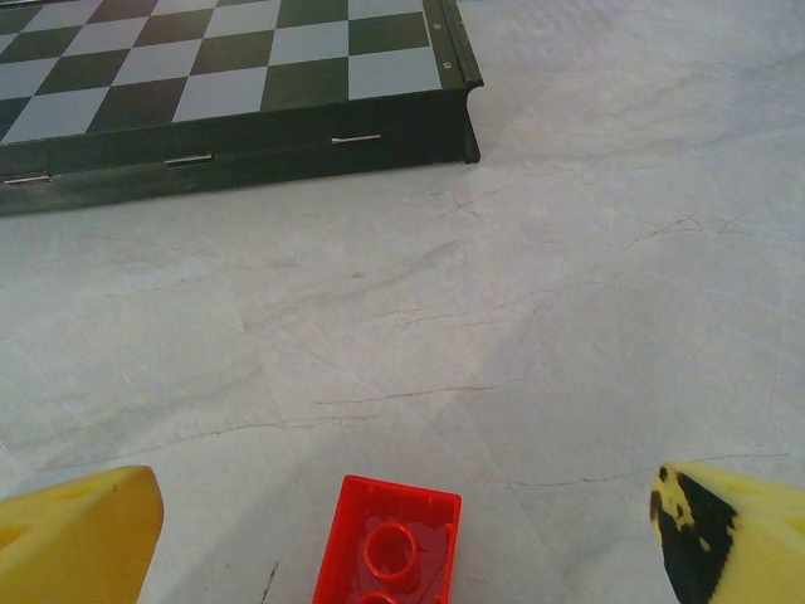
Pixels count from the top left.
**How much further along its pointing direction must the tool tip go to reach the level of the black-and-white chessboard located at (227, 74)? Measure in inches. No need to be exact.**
About 8 in.

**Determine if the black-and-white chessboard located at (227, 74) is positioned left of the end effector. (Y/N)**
Y

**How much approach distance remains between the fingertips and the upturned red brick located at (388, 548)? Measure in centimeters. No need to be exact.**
That'd be 2 cm.

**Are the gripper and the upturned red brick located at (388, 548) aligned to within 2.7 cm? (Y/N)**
N

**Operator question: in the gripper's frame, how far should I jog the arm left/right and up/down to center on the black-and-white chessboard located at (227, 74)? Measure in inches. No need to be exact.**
It's 3 in left and 3 in up in the gripper's frame.

